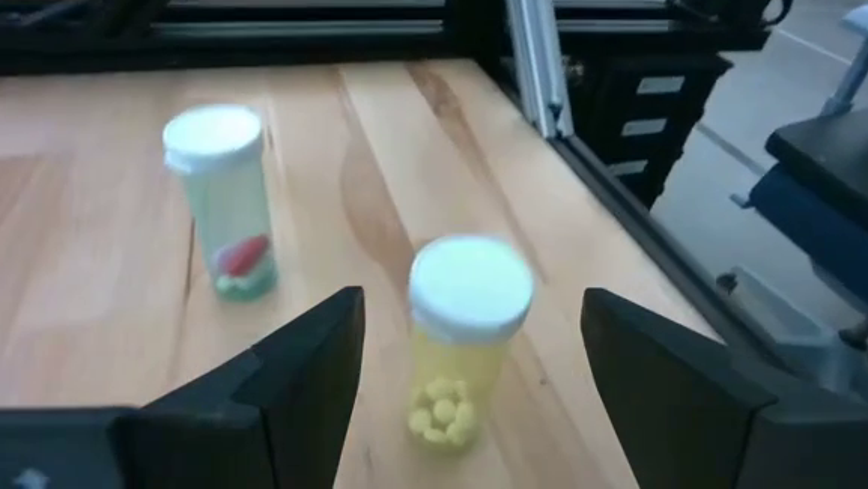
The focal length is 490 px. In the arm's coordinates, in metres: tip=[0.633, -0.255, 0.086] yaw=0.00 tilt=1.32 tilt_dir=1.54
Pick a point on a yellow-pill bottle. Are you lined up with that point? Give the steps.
Yellow-pill bottle: pixel (465, 342)
Going straight down, the gripper lands at: (476, 307)
Offset right in the picture ~ -0.003 m
Offset up in the picture ~ -0.011 m
Picture right, in the arm's axes = (cos(yaw), sin(yaw)) = (cos(0.00), sin(0.00)) = (1.000, 0.000)
Picture up, in the arm's axes = (-sin(yaw), cos(yaw)) = (0.000, 1.000)
Move = offset right * picture right + offset up * picture up = -0.003 * (1.000, 0.000) + (-0.011) * (0.000, 1.000) = (-0.003, -0.011) m
New position = tip + move = (0.633, -0.255) + (-0.003, -0.011) = (0.630, -0.266) m
Distance to move = sqrt((-0.003)**2 + (-0.011)**2) = 0.011 m
Lined up (within 0.02 m)? 0.011 < 0.02, so yes
